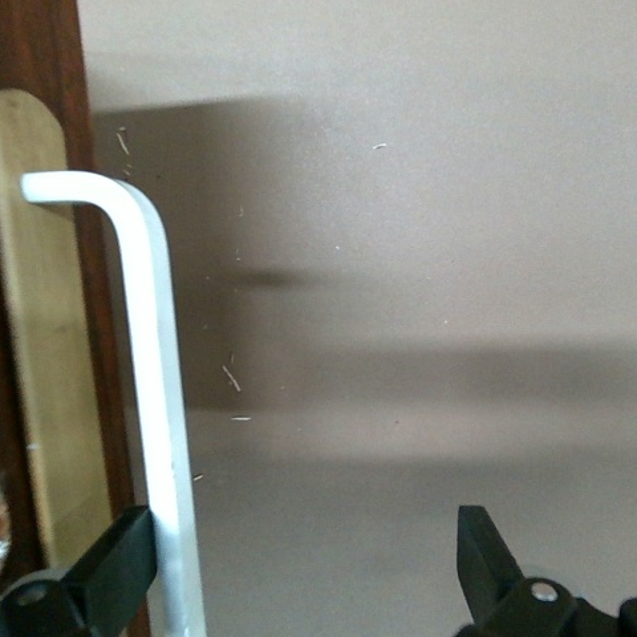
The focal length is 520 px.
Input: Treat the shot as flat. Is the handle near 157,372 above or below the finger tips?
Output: above
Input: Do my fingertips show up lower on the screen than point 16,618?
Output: no
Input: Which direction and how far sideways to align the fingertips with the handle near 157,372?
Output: left 39 millimetres
